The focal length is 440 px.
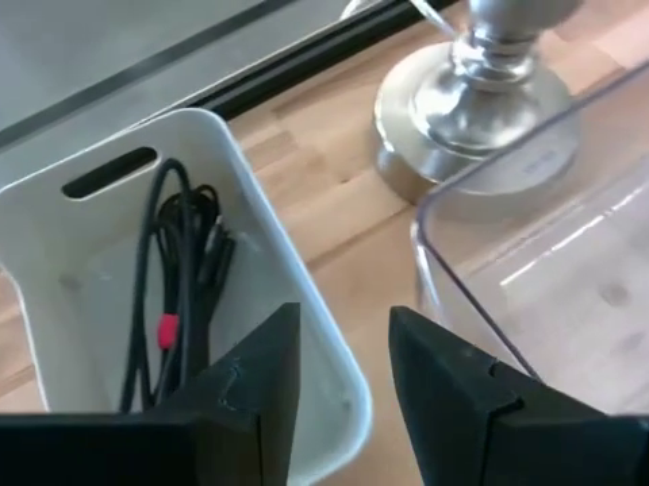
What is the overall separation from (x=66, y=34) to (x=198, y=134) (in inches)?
71.87

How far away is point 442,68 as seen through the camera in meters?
0.293

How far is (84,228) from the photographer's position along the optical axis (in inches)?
10.16

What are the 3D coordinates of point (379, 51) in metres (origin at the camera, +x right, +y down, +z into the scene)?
(0.045, -0.159, 0.366)

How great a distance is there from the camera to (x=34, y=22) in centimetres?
167.5

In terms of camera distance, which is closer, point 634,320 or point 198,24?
point 634,320

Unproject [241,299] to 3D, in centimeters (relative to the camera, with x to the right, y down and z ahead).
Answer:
(-5.3, 3.6, 27.5)

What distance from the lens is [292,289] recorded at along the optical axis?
0.904ft

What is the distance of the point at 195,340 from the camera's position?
24.2cm

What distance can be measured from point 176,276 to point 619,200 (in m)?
0.296

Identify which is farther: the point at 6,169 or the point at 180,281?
the point at 6,169

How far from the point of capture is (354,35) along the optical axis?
0.360 m

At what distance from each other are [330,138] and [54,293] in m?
0.212

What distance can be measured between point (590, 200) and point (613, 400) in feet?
0.425

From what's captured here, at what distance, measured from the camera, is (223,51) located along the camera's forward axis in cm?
157.3

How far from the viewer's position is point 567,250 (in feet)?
0.939

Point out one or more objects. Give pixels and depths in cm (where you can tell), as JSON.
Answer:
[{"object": "white bin", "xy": [180, 124], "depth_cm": 24.3}, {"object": "black cable", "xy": [173, 270]}]
